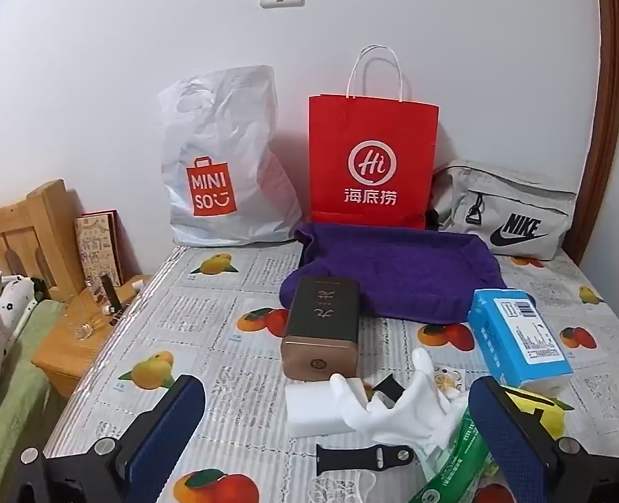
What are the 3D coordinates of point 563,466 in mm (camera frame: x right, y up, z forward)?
(60, -50, 43)

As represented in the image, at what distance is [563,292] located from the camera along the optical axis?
469 millimetres

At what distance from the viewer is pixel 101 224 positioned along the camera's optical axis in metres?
0.743

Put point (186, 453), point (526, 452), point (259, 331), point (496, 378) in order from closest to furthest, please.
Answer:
point (526, 452), point (186, 453), point (496, 378), point (259, 331)

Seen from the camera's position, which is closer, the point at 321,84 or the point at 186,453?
the point at 186,453

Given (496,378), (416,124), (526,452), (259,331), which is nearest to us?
(526,452)

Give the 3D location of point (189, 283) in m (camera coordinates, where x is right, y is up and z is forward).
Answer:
(-0.202, -0.049, 0.500)

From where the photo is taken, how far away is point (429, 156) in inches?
20.70

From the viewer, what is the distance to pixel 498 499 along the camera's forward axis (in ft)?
0.616

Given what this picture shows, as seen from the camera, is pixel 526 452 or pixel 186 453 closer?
pixel 526 452

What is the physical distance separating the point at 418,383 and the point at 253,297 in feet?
0.926

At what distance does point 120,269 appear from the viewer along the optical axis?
0.799m

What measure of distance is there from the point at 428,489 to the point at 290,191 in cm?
52.1

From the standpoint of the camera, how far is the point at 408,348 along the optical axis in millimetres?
377

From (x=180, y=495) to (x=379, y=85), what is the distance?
28.88 inches

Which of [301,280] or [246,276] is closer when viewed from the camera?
[301,280]

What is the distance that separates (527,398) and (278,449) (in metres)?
0.265

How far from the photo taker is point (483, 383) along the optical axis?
8.7cm

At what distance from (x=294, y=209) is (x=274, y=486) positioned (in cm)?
47.8

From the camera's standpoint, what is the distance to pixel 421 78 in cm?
56.6

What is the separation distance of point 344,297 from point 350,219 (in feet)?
0.882

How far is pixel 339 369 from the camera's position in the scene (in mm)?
321

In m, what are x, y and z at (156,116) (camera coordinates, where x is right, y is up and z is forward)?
(-0.366, 0.329, 0.643)
